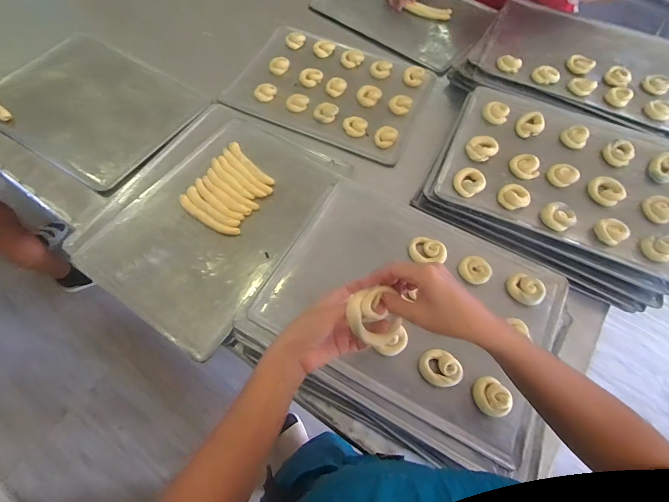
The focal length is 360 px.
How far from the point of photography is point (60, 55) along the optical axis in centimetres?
91.3

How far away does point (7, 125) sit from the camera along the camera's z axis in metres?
0.792

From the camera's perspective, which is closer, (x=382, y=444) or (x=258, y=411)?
(x=258, y=411)

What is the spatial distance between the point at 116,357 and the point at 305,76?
123.2 cm

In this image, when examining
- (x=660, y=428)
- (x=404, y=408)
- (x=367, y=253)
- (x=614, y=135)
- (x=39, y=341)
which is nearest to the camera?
(x=404, y=408)

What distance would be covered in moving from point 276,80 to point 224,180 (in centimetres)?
33.8

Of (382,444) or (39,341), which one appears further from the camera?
(39,341)

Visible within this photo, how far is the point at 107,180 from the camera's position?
2.421 ft

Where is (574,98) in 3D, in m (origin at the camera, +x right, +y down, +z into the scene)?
(0.544, -0.346, 0.818)

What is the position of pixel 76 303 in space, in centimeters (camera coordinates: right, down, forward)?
(-102.8, 20.9, 143.2)

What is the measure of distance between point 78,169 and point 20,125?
0.673ft

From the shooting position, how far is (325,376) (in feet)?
1.806

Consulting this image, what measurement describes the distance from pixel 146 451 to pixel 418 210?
1.315 meters

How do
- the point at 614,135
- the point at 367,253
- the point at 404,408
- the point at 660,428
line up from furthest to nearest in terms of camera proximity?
the point at 660,428, the point at 614,135, the point at 367,253, the point at 404,408

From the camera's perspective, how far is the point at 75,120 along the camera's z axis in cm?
82.5

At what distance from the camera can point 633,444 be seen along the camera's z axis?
1.129ft

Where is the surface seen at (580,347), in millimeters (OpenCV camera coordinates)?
(428, 169, 628)

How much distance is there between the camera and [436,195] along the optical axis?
686mm

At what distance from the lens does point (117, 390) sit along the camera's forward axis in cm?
137.7

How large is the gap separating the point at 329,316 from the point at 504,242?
1.398ft

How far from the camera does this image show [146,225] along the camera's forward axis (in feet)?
2.283

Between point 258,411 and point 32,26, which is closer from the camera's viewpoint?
point 258,411

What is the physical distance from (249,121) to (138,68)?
0.364m
